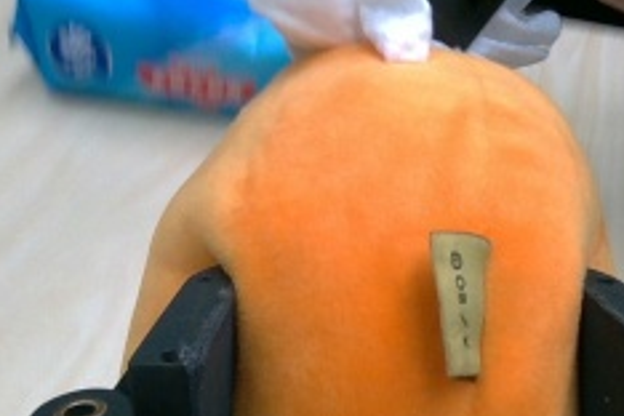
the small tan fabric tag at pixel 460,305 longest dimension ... 2 centimetres
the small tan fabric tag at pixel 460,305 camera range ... 8 centimetres
